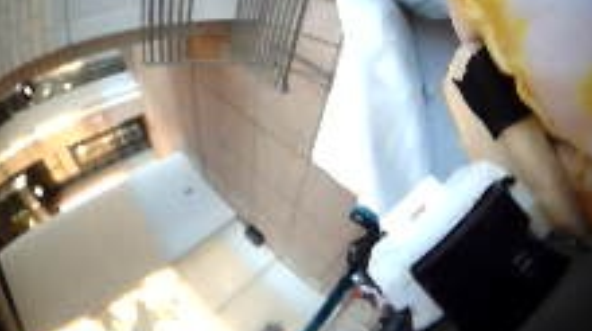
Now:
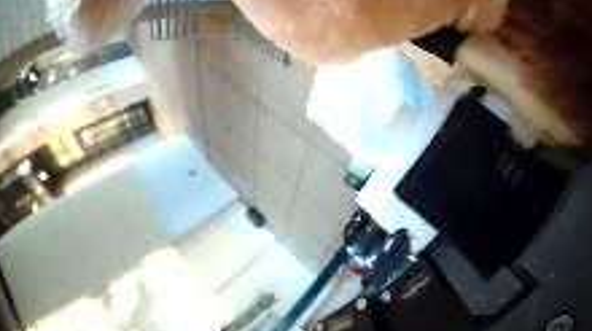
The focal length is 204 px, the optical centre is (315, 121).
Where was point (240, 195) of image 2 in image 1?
[239, 213]
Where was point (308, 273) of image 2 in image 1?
[309, 292]
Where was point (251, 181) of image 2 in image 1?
[250, 201]
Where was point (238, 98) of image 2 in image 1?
[235, 118]
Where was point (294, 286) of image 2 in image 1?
[297, 308]
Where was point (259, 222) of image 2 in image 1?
[258, 240]
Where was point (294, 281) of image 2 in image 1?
[296, 301]
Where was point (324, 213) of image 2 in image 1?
[325, 232]
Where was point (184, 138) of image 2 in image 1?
[180, 156]
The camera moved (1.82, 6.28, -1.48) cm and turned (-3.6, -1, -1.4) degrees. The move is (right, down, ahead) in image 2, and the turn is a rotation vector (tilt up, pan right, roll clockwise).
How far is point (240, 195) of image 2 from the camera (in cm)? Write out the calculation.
Same point in image 1: (239, 213)
Lens distortion: too large to triangulate
Depth ~ 312.5 cm
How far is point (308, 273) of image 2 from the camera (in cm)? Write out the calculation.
Same point in image 1: (309, 292)
Lens distortion: too large to triangulate
Depth ~ 265.7 cm
